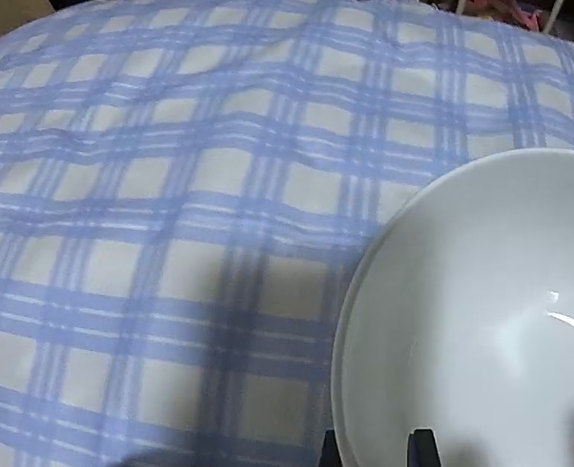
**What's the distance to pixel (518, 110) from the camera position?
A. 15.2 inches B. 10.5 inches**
B.

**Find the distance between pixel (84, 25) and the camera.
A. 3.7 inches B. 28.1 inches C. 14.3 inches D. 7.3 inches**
C.

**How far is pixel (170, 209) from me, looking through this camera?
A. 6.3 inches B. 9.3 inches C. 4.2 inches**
B.

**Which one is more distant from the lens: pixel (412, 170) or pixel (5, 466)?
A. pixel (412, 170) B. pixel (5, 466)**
A.

